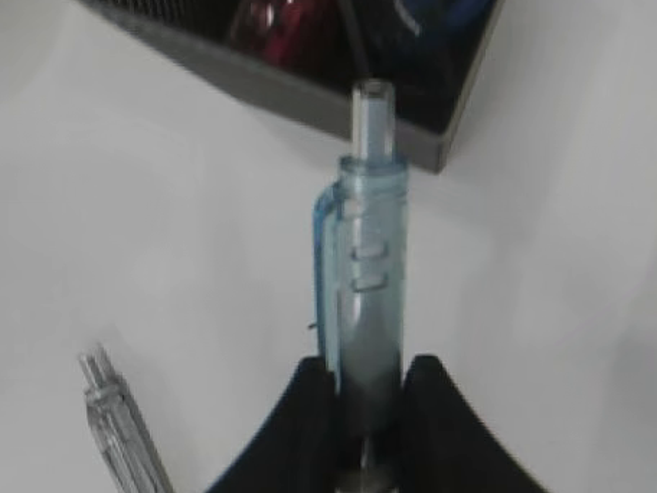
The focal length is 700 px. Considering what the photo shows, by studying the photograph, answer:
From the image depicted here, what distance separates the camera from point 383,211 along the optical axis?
0.337 ft

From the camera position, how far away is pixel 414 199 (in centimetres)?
22.4

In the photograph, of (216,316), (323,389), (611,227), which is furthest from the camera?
(216,316)

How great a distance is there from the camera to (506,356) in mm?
223

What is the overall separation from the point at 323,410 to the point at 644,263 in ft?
0.508

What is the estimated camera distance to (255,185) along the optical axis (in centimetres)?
23.1

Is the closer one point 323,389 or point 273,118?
point 323,389

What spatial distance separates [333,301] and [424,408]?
0.074 feet

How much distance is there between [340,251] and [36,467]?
190 mm

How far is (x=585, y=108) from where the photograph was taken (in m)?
0.214

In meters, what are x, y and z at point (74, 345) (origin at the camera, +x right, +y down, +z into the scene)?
(-0.085, 0.033, 0.244)

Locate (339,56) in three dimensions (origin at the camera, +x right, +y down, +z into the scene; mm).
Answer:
(3, -59, 219)

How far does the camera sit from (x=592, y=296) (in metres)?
0.217

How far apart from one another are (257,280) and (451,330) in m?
0.065

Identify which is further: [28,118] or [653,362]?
[28,118]

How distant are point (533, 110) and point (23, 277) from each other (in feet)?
0.578

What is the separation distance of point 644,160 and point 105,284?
178 millimetres

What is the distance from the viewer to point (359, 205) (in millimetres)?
102

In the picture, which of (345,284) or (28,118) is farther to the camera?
(28,118)

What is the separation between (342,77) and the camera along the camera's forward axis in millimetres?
219

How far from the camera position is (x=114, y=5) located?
0.148 m

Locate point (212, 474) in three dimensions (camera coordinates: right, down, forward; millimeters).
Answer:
(-38, 75, 240)

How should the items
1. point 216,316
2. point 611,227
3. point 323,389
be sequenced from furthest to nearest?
point 216,316, point 611,227, point 323,389
